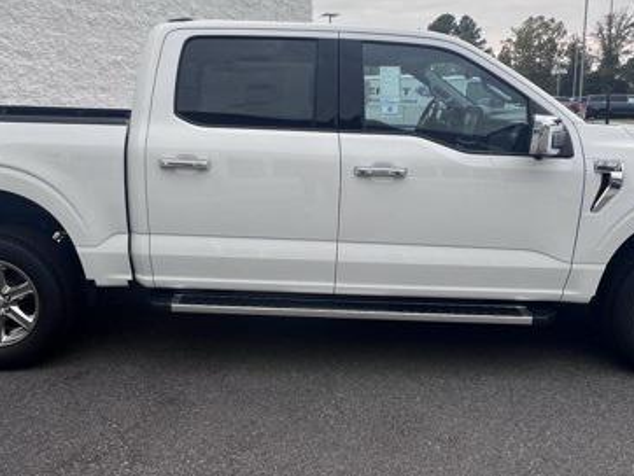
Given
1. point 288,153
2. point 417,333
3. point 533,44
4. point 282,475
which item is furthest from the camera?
point 533,44

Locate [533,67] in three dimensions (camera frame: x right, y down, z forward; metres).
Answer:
(25.02, -19.88, 64.79)

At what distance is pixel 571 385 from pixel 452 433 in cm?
92

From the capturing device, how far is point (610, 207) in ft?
10.7

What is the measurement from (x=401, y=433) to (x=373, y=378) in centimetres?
54

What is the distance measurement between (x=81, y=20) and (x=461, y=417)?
24.4ft

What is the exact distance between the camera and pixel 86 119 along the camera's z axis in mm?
3313

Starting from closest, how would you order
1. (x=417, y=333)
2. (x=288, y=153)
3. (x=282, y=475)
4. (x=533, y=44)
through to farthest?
1. (x=282, y=475)
2. (x=288, y=153)
3. (x=417, y=333)
4. (x=533, y=44)

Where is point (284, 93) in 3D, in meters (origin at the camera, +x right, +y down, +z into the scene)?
(-0.19, -0.86, 3.28)

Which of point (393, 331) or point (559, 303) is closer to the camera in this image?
point (559, 303)

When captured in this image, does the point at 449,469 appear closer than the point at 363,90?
Yes

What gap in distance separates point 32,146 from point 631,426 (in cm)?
358

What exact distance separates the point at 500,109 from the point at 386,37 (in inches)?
31.3

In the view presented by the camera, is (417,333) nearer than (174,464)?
No

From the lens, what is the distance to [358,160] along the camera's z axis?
3199 millimetres

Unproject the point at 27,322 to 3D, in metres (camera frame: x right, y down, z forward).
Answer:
(-1.74, 0.50, 3.44)

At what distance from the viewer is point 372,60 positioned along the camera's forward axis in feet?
10.9

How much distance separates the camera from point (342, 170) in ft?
10.5

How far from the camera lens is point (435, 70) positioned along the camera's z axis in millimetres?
3310

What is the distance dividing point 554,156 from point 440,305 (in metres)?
1.07

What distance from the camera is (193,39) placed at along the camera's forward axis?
3.30 metres

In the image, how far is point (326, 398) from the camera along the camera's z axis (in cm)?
328

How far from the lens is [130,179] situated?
324cm
